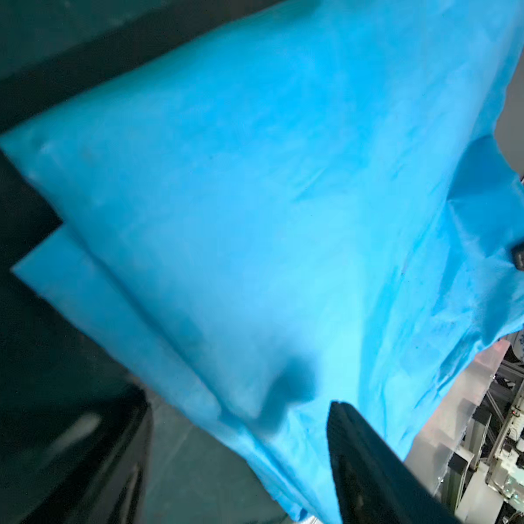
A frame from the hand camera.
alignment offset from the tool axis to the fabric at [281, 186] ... Right: 0.4 inches, up: 2.7 inches.
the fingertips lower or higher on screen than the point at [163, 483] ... Higher.
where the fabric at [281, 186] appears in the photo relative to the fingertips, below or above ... Above.
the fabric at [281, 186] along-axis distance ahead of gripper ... 0.4 inches.
